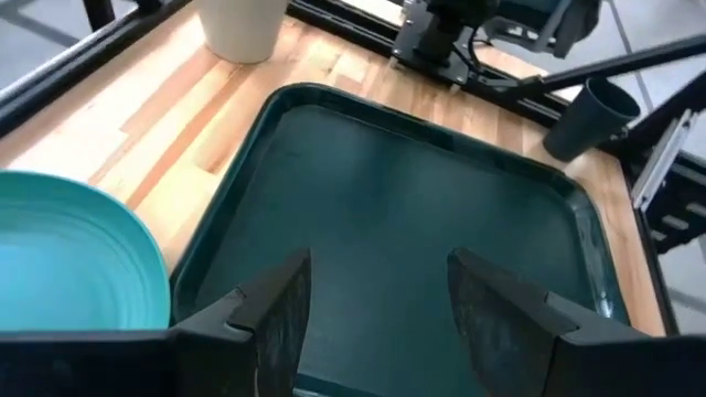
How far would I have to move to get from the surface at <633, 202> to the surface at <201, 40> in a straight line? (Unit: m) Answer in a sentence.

I'd say 0.674 metres.

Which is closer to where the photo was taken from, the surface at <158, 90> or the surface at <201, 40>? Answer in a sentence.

I'd say the surface at <158, 90>.

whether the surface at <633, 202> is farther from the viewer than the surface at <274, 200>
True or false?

True.

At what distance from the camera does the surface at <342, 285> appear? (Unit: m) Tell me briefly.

0.342 metres or so.

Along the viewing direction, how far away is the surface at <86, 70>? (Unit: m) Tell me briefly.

Around 0.401 metres.

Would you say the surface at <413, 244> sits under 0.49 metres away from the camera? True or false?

True.

